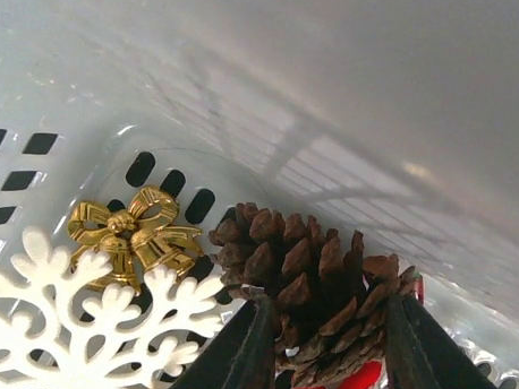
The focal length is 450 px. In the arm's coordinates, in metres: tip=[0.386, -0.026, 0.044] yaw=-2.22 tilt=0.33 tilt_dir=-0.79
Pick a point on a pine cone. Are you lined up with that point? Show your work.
Pine cone: pixel (330, 294)
Going straight down, the gripper lands at: (329, 316)
Offset right in the picture ≈ 0.001 m
Offset up in the picture ≈ 0.004 m
Picture right, in the arm's axes = (cos(yaw), sin(yaw)) = (cos(-2.22), sin(-2.22)) = (-0.605, -0.797)
Picture up, in the arm's axes = (-sin(yaw), cos(yaw)) = (0.797, -0.605)
Move = offset right × picture right + offset up × picture up = 0.001 × (-0.605, -0.797) + 0.004 × (0.797, -0.605) = (0.003, -0.003) m
Goal = tip + move = (0.386, -0.026) + (0.003, -0.003) = (0.389, -0.029) m
Distance to move = √(0.003² + (-0.003)²) = 0.004 m
Lined up (within 0.02 m)? 0.004 < 0.02, so yes
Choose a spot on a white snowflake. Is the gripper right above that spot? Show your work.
White snowflake: pixel (86, 373)
Going straight down, the gripper lands at: (329, 316)
Offset right in the picture ≈ -0.061 m
Offset up in the picture ≈ -0.020 m
Picture right, in the arm's axes = (cos(yaw), sin(yaw)) = (cos(-2.22), sin(-2.22)) = (-0.605, -0.797)
Picture up, in the arm's axes = (-sin(yaw), cos(yaw)) = (0.797, -0.605)
Move = offset right × picture right + offset up × picture up = -0.061 × (-0.605, -0.797) + (-0.020) × (0.797, -0.605) = (0.021, 0.061) m
Goal = tip + move = (0.386, -0.026) + (0.021, 0.061) = (0.407, 0.035) m
Distance to move = √(0.021² + 0.061²) = 0.065 m
Lined up (within 0.02 m)? 0.065 ≥ 0.02, so no
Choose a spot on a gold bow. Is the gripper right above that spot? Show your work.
Gold bow: pixel (126, 233)
Going straight down, the gripper lands at: (329, 316)
Offset right in the picture ≈ -0.054 m
Offset up in the picture ≈ 0.013 m
Picture right, in the arm's axes = (cos(yaw), sin(yaw)) = (cos(-2.22), sin(-2.22)) = (-0.605, -0.797)
Picture up, in the arm's axes = (-sin(yaw), cos(yaw)) = (0.797, -0.605)
Move = offset right × picture right + offset up × picture up = -0.054 × (-0.605, -0.797) + 0.013 × (0.797, -0.605) = (0.043, 0.035) m
Goal = tip + move = (0.386, -0.026) + (0.043, 0.035) = (0.429, 0.009) m
Distance to move = √(0.043² + 0.035²) = 0.055 m
Lined up (within 0.02 m)? 0.055 ≥ 0.02, so no
